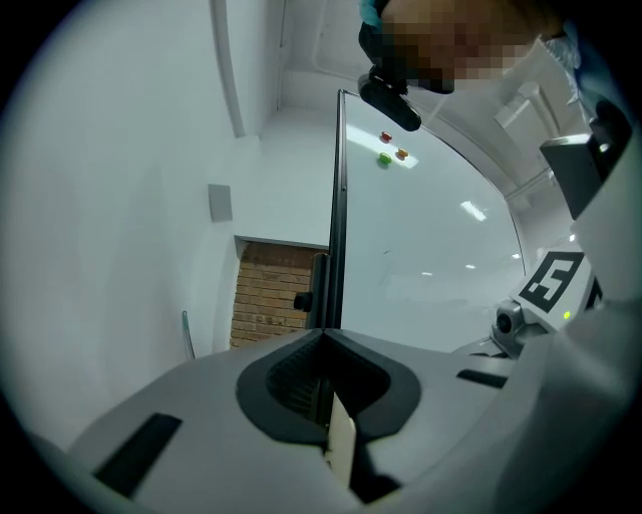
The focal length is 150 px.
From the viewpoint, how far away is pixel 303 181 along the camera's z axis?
103.8 cm

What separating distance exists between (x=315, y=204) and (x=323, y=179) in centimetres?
24.0

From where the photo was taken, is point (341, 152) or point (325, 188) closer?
point (341, 152)

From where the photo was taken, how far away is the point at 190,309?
24.77 inches

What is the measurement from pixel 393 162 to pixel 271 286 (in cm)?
92.2

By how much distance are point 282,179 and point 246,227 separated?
0.44 meters

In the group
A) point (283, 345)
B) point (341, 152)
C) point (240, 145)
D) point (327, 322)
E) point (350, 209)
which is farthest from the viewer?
point (240, 145)

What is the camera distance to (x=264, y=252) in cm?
99.9

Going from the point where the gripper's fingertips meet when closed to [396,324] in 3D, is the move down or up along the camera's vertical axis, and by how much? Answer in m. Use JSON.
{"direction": "down", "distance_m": 0.040}

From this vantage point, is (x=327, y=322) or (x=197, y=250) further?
(x=197, y=250)

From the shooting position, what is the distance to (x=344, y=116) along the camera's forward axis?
281mm

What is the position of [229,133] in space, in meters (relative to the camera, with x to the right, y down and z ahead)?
(-0.609, -0.822, 0.742)

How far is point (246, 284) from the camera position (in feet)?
3.03

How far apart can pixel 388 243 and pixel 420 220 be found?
99mm

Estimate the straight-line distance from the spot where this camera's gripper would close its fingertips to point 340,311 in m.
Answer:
0.06

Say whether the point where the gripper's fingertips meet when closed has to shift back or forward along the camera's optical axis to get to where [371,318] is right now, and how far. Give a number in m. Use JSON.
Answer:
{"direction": "forward", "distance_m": 0.070}

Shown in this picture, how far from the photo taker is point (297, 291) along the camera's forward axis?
38.49 inches

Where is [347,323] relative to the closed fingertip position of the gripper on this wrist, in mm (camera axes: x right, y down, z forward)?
(24, 27, 62)

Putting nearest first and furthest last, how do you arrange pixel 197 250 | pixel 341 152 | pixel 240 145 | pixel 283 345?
pixel 283 345
pixel 341 152
pixel 197 250
pixel 240 145

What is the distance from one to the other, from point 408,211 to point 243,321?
1024 mm

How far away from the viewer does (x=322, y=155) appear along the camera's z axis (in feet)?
3.72

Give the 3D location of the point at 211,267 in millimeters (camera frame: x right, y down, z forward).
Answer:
(-611, 58, 732)

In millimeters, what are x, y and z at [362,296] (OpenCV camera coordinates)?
(52, 50, 184)

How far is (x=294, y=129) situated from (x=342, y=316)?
166.6 centimetres

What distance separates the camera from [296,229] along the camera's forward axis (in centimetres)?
95.2

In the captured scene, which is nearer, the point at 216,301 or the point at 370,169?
the point at 370,169

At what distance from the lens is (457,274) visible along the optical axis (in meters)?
0.24
